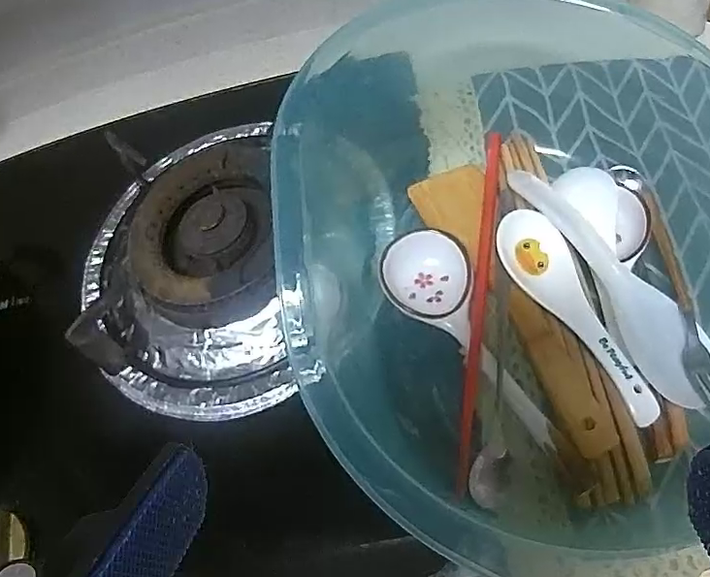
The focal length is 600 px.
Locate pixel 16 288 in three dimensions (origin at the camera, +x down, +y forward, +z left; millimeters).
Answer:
(1, 418, 270)

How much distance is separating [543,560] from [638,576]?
0.032 meters

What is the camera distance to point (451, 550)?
6.69 inches

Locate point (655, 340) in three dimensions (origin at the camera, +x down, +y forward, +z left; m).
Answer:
(0.028, 0.286, -0.157)

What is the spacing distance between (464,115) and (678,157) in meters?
0.154

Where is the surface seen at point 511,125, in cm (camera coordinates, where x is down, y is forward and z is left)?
(-11.4, 39.6, -10.7)

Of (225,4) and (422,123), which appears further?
(225,4)

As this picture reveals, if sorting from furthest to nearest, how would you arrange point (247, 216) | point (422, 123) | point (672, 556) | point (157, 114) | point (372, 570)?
point (157, 114) → point (422, 123) → point (247, 216) → point (372, 570) → point (672, 556)

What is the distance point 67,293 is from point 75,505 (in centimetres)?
15.5

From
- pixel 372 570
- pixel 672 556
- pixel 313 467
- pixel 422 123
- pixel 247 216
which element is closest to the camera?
pixel 672 556

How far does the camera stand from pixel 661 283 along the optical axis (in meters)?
0.305

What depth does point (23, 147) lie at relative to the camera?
0.515m

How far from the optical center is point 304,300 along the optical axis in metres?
0.219

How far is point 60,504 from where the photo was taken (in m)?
0.326

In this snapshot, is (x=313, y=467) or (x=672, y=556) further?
(x=313, y=467)

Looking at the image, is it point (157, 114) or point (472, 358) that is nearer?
point (472, 358)

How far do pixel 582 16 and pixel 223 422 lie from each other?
1.058ft

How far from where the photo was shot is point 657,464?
26.4 centimetres

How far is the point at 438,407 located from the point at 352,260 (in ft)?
0.317

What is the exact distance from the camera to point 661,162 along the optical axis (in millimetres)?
363

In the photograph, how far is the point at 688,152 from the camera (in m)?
0.365

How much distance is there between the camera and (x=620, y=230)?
324mm

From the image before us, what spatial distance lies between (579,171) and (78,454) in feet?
1.183
